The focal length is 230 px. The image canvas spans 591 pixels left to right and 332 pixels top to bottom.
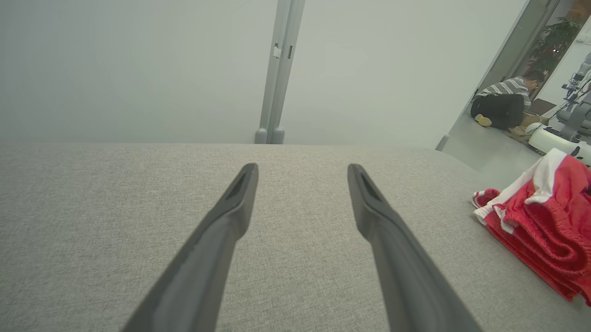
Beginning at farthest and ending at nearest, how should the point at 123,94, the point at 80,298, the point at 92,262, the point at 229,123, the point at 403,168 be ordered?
the point at 229,123, the point at 123,94, the point at 403,168, the point at 92,262, the point at 80,298

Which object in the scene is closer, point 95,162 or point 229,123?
point 95,162

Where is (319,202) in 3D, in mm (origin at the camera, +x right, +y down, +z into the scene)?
(29, 55, 286)

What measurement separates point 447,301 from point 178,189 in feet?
0.87

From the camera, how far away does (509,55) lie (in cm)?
313.9

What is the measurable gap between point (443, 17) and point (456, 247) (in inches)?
31.74

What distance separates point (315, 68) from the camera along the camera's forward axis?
26.64 inches

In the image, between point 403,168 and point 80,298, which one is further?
point 403,168

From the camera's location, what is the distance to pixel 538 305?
9.39 inches

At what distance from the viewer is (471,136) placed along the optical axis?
7.046 ft

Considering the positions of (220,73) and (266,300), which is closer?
(266,300)

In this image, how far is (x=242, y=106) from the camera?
2.131 ft

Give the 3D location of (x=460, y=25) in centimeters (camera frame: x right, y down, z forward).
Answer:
(58.7, -48.2, 78.1)

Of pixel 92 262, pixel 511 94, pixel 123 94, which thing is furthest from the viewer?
pixel 511 94

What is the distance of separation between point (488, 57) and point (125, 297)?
4.361 ft

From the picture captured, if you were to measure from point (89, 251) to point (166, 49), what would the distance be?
1.576 feet

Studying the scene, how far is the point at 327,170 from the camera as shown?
1.152 feet

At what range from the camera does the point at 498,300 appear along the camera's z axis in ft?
0.76

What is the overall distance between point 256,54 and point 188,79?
18.4 centimetres

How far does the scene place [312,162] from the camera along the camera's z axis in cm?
36.4

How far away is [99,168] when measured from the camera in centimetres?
25.5

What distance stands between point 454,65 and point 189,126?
3.302ft

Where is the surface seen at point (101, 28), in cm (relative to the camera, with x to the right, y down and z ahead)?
(-39.9, -26.8, 43.4)
